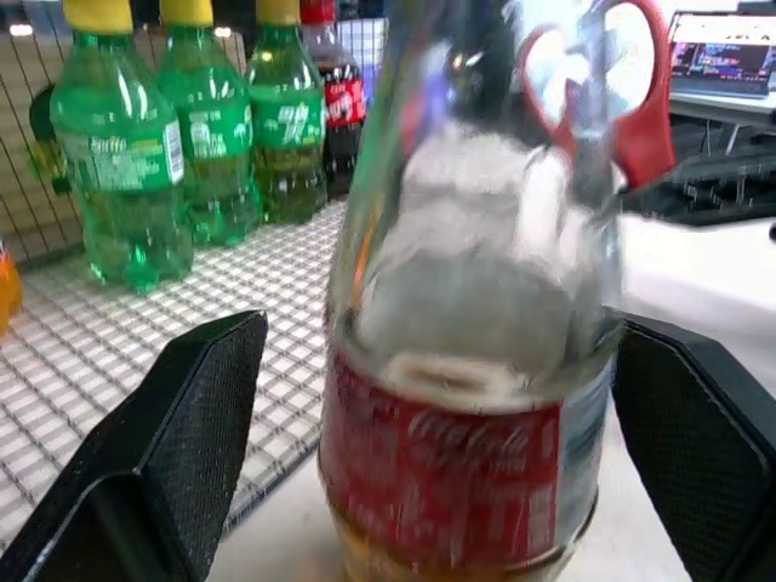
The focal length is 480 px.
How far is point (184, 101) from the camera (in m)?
0.295
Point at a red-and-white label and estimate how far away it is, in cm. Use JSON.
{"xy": [449, 488], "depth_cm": 7.1}
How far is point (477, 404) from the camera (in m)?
0.067
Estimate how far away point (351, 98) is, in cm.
39.8
